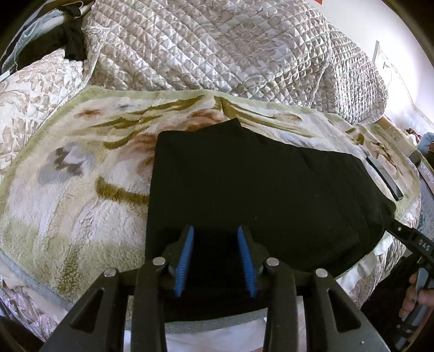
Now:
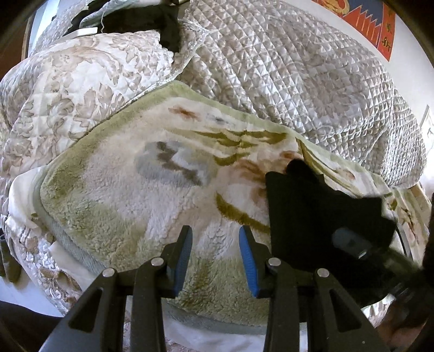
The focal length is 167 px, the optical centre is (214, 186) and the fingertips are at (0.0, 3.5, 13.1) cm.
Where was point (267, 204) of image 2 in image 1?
[152, 171]
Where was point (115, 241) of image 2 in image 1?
[21, 244]
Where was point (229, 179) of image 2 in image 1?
[118, 158]
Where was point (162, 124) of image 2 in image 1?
[64, 132]
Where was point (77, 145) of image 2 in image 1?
[5, 178]
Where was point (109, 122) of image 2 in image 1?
[25, 148]
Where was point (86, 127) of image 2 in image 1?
[10, 160]
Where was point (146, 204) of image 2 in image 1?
[40, 206]
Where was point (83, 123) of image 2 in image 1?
[7, 158]
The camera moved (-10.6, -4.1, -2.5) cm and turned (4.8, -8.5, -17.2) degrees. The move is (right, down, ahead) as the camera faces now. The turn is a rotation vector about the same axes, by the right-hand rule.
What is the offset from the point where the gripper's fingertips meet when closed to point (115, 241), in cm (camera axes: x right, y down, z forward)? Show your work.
Match in image 1: (21, 244)
Lens distortion: too large to triangulate
Depth ~ 12.0 cm
Right of the camera ~ -8.5 cm
Down from the camera ~ 4.8 cm
From the fingertips = (right, down, depth) - fingertips = (-8.5, 4.8, 12.0) - (0.0, 3.5, 13.1) = (-8.5, 1.3, -1.1) cm
Is that point where the fingertips would close? no
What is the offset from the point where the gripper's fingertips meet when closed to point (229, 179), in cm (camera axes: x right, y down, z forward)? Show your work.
Match in image 1: (118, 158)
Lens distortion: too large to triangulate
Depth ~ 23.2 cm
Right of the camera = (x - centre x) * depth / focal length = (229 - 214) * 23.2 / 167 = 2.1 cm
Down from the camera = (y - centre y) * depth / focal length = (179 - 186) * 23.2 / 167 = -1.0 cm
From the fingertips = (right, down, depth) - fingertips = (2.1, -1.0, 23.2) - (0.0, 3.5, 13.1) = (2.1, -4.5, 10.1) cm
Is that point where the fingertips would close? no
